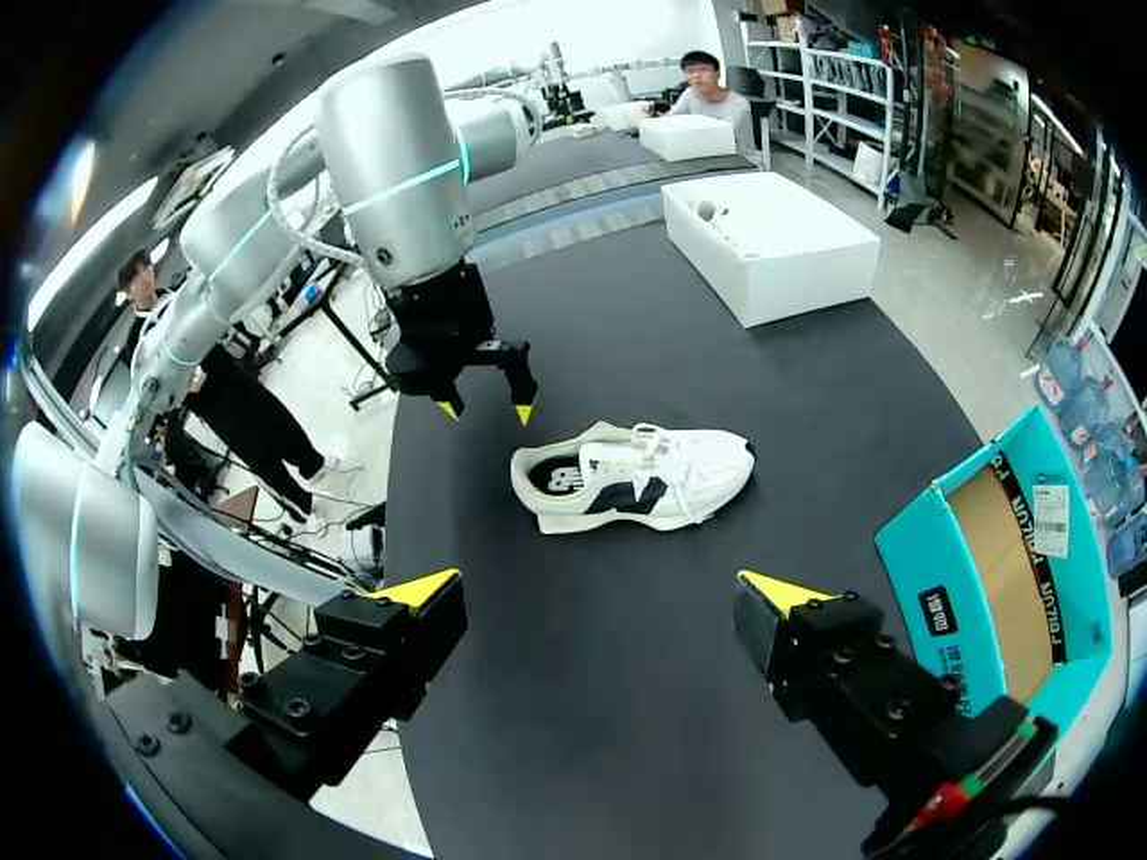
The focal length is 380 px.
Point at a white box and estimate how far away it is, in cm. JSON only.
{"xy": [771, 242], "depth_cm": 65.3}
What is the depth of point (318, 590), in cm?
70.1
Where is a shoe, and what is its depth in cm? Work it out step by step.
Position in the image: (628, 473)
Edges: (511, 480), (753, 472)
Size in the image = √((753 − 511)² + (480 − 472)²) = 242 px
True size ≈ 28.0 cm
Distance = focal length × true size / size in the image = 380 × 28.0 / 242 = 44.0 cm
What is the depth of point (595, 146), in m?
1.51
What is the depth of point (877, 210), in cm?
210.2
